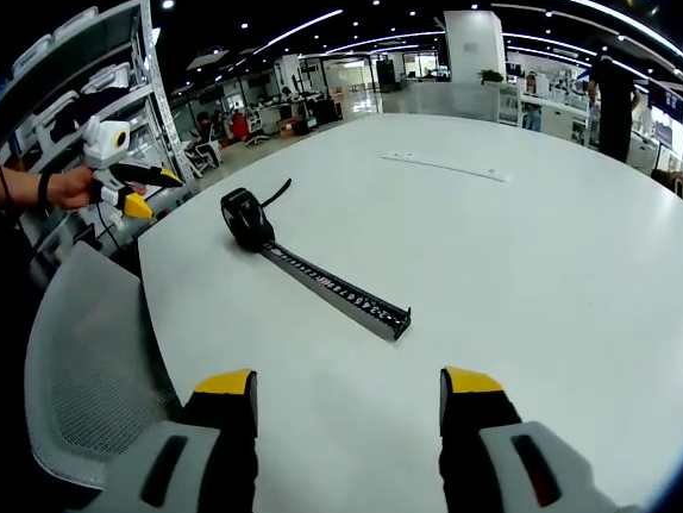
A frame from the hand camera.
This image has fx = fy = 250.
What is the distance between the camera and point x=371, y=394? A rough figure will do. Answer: About 18 cm from the camera.
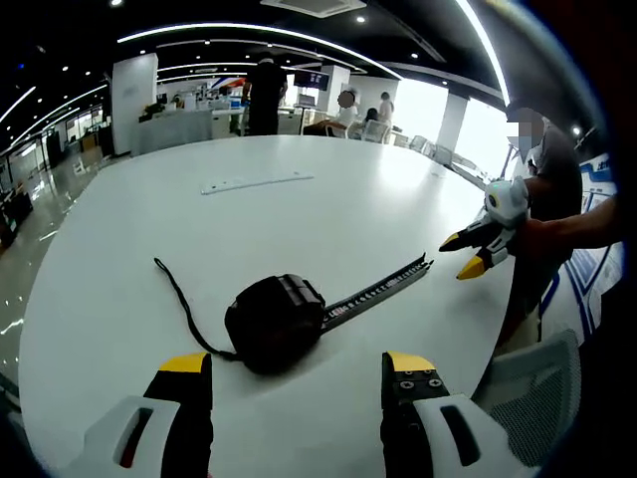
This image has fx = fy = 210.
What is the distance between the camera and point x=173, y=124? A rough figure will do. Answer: About 73 cm from the camera.
